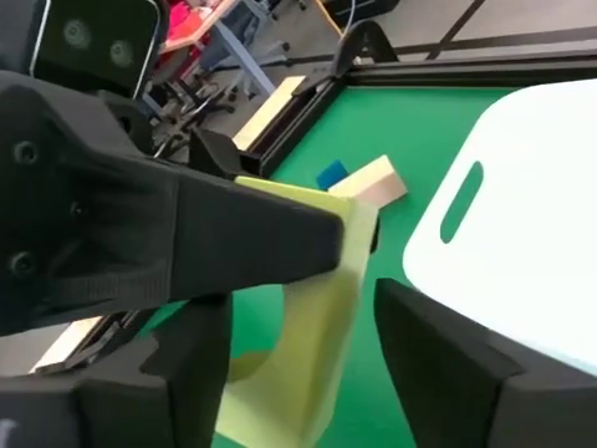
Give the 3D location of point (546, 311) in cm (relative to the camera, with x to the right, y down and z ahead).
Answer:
(13.5, 4.8, 23.0)

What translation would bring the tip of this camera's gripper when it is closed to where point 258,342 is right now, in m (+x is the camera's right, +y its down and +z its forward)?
(-0.036, 0.083, 0.232)

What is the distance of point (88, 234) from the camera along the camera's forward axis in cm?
8.5

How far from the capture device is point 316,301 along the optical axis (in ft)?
0.313

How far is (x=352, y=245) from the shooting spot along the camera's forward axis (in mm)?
98

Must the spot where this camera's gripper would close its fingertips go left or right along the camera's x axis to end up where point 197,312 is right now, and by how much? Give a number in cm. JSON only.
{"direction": "left", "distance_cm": 2.2}

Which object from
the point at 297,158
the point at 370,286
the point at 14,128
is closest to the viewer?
the point at 14,128

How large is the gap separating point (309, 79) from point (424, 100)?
20.0cm

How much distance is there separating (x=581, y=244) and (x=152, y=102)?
3.779 meters

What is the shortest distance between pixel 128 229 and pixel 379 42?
53.7 cm

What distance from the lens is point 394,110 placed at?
437mm

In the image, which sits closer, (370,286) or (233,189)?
(233,189)

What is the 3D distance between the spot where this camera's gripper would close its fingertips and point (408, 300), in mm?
30

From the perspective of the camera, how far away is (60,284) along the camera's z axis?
8.4cm

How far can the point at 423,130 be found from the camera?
0.390 meters

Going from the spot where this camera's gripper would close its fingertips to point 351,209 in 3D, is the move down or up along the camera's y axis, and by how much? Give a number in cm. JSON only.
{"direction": "up", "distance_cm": 2.3}

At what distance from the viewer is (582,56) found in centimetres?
31.4

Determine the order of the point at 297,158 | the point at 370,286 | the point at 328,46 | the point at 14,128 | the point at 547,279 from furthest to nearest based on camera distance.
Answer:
the point at 328,46, the point at 297,158, the point at 370,286, the point at 547,279, the point at 14,128

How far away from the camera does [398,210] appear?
0.345m

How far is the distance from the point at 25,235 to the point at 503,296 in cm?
24.6

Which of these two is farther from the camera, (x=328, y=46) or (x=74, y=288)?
(x=328, y=46)

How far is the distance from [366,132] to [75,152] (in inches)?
15.33

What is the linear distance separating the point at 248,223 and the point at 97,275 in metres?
0.035

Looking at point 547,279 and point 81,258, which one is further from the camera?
point 547,279

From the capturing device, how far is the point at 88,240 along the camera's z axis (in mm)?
85

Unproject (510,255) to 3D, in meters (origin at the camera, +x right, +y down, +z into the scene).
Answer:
(0.130, 0.020, 0.260)

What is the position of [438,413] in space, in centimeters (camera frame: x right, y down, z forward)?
(2.6, 3.5, 7.6)
